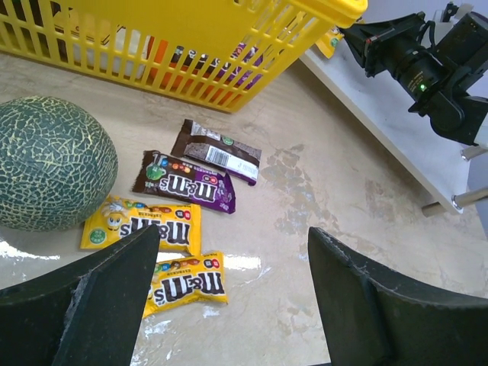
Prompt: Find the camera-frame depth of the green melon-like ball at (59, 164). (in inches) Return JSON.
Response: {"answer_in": 8.8}

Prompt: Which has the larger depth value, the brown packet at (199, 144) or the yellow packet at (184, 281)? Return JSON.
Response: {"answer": "brown packet"}

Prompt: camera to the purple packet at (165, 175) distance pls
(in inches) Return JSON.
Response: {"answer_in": 14.5}

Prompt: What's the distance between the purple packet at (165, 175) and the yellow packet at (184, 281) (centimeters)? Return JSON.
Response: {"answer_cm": 13.0}

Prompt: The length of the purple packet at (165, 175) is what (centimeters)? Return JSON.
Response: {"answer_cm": 12.1}

